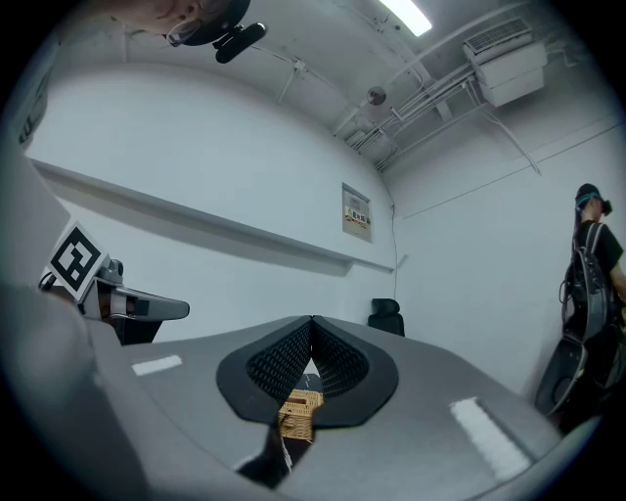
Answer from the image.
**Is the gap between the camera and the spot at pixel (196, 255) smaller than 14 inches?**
no

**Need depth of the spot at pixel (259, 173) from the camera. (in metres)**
0.88 metres

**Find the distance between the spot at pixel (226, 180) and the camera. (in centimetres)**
75 centimetres

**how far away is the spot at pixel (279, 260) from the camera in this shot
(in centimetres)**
99 centimetres

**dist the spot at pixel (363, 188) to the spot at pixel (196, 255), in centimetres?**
163 centimetres

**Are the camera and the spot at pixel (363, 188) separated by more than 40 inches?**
yes

